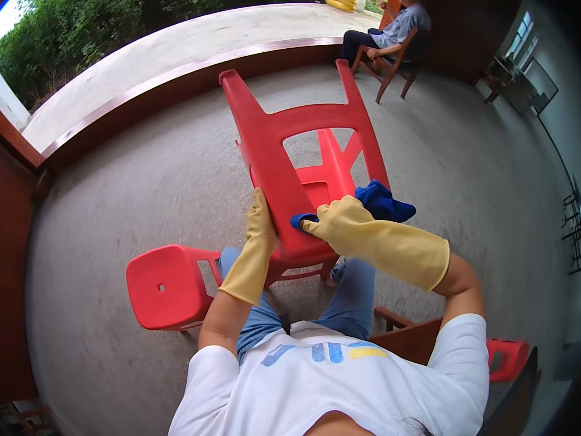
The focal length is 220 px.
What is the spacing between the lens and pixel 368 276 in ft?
2.41

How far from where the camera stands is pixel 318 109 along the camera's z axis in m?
0.46

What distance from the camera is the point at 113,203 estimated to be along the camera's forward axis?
1213 millimetres

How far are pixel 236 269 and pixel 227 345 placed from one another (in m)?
0.14

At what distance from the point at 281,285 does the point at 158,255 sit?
26.81 inches

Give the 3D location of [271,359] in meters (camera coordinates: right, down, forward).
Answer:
(-0.023, 0.197, 0.263)

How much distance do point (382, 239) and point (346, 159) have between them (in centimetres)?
49.0

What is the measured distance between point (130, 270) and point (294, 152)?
1167mm

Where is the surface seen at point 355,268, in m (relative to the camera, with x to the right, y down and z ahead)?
(0.232, 0.179, 0.759)

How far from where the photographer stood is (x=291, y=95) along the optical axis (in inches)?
69.23

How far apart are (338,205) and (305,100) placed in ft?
5.47

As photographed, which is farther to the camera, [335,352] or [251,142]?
[251,142]

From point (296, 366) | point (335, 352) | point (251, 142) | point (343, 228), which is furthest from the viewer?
point (251, 142)

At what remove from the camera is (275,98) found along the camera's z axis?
1.74 meters

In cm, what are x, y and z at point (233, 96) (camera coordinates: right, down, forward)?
(-13.1, -29.4, 46.7)

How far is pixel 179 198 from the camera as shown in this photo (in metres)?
1.26

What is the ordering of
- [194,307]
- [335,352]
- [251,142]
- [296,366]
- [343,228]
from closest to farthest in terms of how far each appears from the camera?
[296,366], [335,352], [343,228], [251,142], [194,307]

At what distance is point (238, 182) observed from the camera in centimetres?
137.1

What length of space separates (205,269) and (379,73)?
2.51 metres

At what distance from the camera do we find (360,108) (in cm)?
50.1

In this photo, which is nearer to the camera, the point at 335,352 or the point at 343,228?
the point at 335,352

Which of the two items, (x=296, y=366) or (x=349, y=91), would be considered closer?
(x=296, y=366)

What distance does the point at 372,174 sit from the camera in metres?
0.47
